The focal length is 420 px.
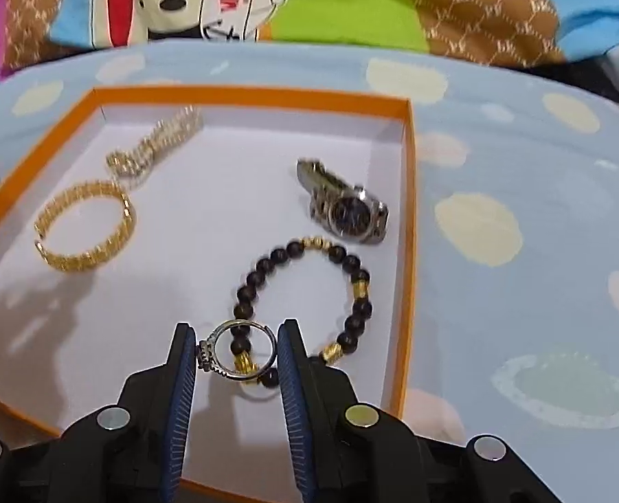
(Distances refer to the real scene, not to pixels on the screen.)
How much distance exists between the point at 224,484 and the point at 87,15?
1.571ft

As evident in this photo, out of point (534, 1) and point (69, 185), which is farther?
point (534, 1)

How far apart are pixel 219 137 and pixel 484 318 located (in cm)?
18.0

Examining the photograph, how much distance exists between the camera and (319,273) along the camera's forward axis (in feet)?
0.611

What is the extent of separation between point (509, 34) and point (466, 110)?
0.145 metres

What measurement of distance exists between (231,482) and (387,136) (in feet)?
0.641

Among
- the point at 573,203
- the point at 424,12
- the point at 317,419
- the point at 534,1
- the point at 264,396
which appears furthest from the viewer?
the point at 424,12

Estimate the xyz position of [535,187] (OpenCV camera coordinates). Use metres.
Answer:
(0.132, -0.034, 0.220)

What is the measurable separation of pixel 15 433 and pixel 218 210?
5.71 inches

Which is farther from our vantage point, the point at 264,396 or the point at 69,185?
the point at 69,185

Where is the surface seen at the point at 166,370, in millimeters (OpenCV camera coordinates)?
(-33, 29, 94)

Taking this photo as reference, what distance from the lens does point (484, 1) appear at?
1.048 feet

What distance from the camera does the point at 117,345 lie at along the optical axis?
163 mm

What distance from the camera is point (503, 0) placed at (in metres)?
0.310

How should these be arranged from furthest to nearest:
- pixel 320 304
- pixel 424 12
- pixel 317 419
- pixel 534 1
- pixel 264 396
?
1. pixel 424 12
2. pixel 534 1
3. pixel 320 304
4. pixel 264 396
5. pixel 317 419

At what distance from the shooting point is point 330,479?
6.9 centimetres

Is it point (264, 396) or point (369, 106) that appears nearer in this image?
point (264, 396)

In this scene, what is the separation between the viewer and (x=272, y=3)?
1.239ft

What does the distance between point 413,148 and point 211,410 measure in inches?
5.68

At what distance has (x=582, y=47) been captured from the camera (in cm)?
30.6

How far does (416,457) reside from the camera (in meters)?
0.069

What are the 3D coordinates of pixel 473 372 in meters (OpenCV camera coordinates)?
(0.066, 0.047, 0.155)

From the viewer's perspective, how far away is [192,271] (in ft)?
0.618
